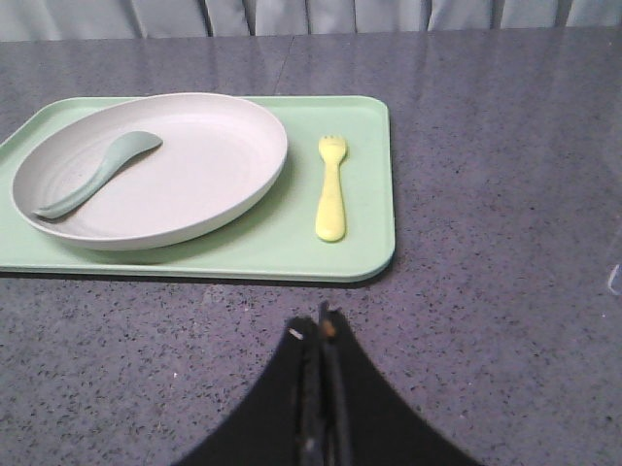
sensor-to-pixel (224,316) distance (cm): 30.7
camera range to pixel (412,247) (cm): 34.6
pixel (584,47) ↔ pixel (282,425) distance (cm): 69.4
3D dist pixel (603,352) to pixel (129,148) (cm): 39.8
greater camera distance (pixel (584,47), pixel (129,148)): pixel (584,47)
pixel (282,425) distance from lens (cm): 7.0
nearer to lens (pixel (70,288) / pixel (603,352)): pixel (603,352)
